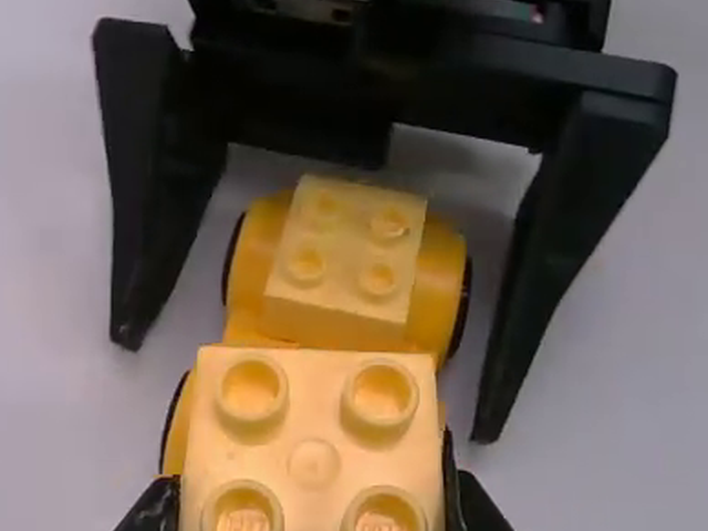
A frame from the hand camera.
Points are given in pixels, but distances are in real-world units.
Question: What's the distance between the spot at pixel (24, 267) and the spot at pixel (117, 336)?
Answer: 4.7 centimeters.

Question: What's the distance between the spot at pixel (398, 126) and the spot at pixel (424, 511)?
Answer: 17.4 centimeters.

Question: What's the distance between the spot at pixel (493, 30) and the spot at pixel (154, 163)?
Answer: 8.3 centimeters.

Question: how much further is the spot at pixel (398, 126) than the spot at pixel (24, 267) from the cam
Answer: 4.5 centimeters.

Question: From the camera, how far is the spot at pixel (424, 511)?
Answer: 8.6 centimeters.

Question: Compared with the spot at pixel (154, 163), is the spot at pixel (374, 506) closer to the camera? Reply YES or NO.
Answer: YES.

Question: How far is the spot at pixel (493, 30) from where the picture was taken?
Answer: 16.0 centimeters.

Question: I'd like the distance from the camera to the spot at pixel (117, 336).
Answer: 17.2 centimeters.

